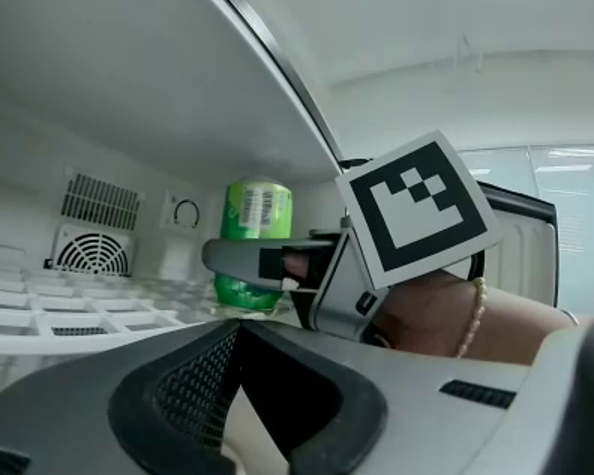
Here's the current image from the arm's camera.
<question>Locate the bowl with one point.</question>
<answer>I can't find the bowl in this picture.</answer>
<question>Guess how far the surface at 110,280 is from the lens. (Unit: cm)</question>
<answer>From the lens, the surface at 110,280 is about 17.2 cm away.</answer>
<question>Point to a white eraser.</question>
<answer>I can't tell, because I don't see any white eraser.</answer>
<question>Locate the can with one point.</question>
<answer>257,213</answer>
